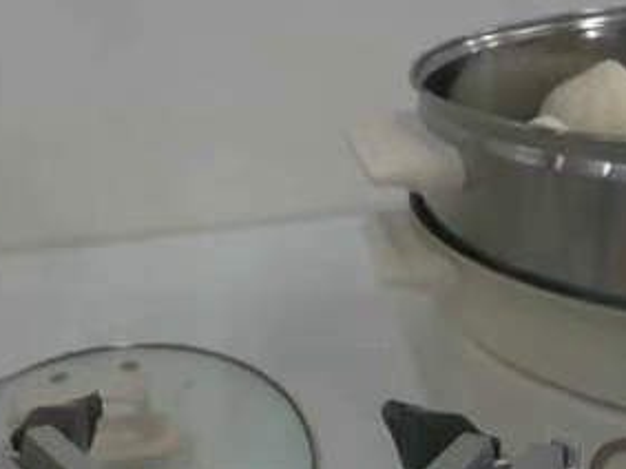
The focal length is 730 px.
the point at (361, 394) depth from viewpoint:
51 cm
lens-to-point at (600, 259) distance:
31 cm
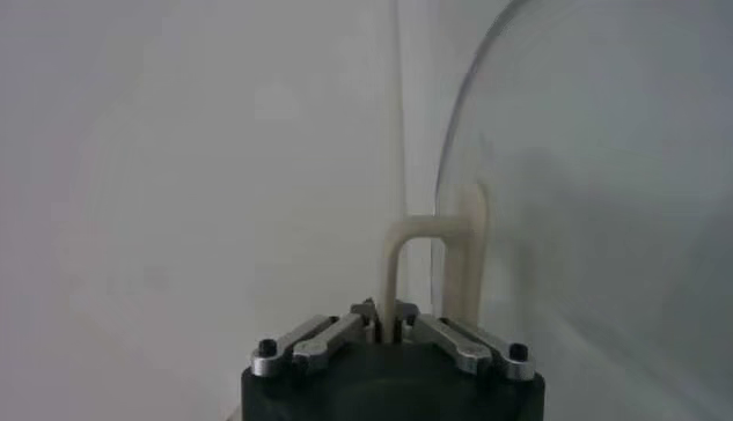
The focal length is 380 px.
the point at (125, 116) depth from viewpoint:
48 cm
lens-to-point at (613, 406) distance:
15 cm
